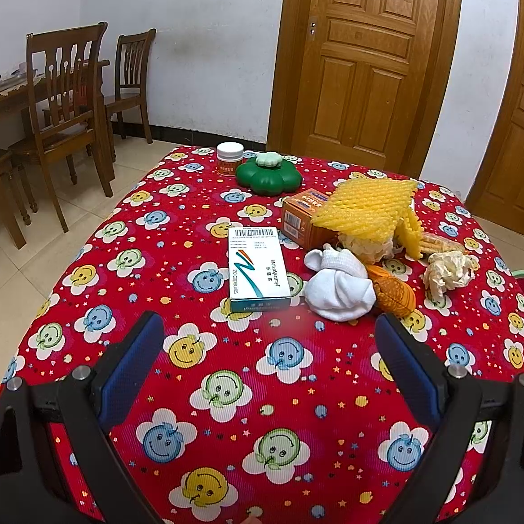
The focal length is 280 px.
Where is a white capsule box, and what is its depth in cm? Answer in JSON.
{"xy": [256, 268], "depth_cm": 23.5}
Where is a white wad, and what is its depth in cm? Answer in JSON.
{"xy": [337, 284], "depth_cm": 21.2}
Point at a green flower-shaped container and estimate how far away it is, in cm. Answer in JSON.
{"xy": [270, 173], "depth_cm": 37.5}
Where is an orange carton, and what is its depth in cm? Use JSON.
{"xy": [301, 214], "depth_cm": 27.2}
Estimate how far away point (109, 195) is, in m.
1.320
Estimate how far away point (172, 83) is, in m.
1.665
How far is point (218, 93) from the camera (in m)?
1.621
